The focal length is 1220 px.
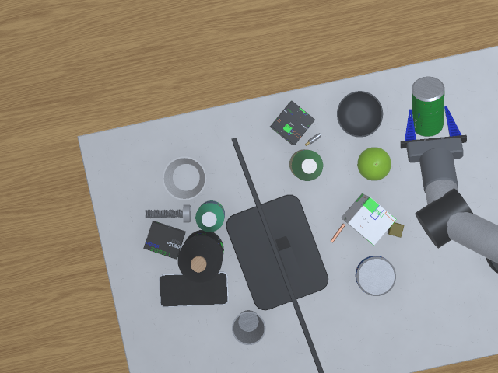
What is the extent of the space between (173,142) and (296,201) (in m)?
0.292

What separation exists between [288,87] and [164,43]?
361 mm

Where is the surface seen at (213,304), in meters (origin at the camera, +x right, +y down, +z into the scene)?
(-0.076, 0.255, 2.628)

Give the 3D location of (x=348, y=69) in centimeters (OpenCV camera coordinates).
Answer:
(27.6, -32.3, 335.4)

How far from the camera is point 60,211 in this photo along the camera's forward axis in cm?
336.4

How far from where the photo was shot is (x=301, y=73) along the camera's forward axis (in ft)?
11.003

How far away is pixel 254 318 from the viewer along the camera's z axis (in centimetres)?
263.4

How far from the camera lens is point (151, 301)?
8.646 feet

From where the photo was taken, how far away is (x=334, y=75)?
3354 millimetres

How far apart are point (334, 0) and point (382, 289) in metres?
1.046

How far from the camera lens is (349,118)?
2619 mm

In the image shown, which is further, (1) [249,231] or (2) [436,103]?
(1) [249,231]

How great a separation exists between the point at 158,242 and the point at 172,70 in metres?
0.879

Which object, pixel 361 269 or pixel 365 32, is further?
pixel 365 32

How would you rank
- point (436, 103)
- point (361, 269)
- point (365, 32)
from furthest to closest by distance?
point (365, 32)
point (361, 269)
point (436, 103)

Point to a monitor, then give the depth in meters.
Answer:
(262,257), 2.623 meters

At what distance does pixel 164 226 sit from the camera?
2.590 meters

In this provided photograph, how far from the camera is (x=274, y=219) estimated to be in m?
2.620
